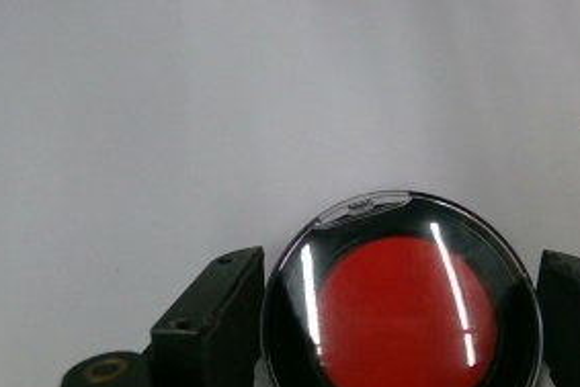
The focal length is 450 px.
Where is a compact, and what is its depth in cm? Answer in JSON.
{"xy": [400, 336], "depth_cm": 9.9}
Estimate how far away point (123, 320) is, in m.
0.108
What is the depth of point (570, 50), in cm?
13.1
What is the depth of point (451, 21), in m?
0.133
